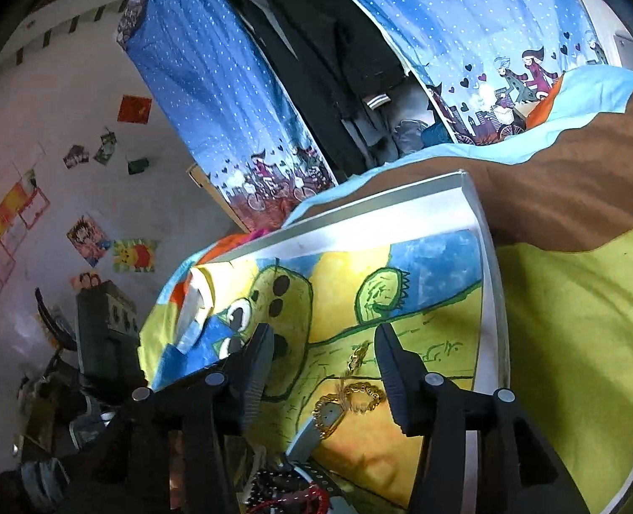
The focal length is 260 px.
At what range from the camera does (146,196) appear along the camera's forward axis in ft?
6.027

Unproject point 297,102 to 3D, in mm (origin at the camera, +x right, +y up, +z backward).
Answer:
(-65, 518, -756)

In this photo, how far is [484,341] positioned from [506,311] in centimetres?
2.2

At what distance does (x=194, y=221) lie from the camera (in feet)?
7.078

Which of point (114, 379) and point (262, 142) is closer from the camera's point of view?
point (114, 379)

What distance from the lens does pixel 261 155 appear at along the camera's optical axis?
38.73 inches

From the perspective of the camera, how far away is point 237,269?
0.292 metres

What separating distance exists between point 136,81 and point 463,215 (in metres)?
3.044

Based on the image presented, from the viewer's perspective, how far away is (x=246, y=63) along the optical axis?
658 mm

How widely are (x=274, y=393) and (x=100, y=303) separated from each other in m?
0.148

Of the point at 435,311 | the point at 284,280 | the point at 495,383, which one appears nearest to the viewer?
the point at 495,383

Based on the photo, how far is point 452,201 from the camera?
14.0 cm

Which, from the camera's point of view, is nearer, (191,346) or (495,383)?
(495,383)

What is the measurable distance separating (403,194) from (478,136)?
2.190 feet

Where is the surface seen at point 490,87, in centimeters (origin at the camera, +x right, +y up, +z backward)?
(47.6, 47.5, -47.5)

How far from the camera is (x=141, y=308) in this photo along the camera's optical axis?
172.6 cm

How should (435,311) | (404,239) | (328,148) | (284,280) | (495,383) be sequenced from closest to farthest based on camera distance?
(495,383) → (435,311) → (404,239) → (284,280) → (328,148)

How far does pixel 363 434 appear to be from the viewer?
0.125 meters

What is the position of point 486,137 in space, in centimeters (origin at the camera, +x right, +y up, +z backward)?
(49.0, 35.3, -57.1)

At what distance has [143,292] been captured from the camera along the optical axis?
1.760 m

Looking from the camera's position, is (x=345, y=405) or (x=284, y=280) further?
(x=284, y=280)

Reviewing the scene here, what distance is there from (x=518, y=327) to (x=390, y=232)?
105 millimetres

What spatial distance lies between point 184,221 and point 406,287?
7.612 ft
